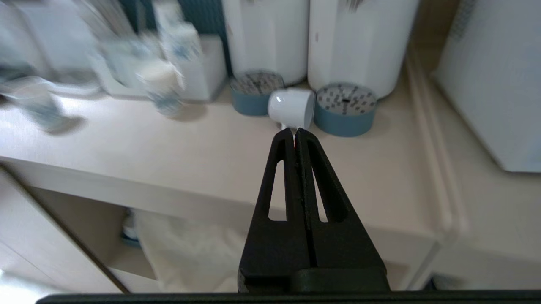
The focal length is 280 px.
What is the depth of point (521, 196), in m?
0.40
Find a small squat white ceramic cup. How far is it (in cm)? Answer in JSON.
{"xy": [292, 101], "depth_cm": 50.1}
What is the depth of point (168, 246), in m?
0.81
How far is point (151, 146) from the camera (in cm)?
52.9
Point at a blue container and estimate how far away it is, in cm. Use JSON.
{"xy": [346, 101], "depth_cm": 52.8}
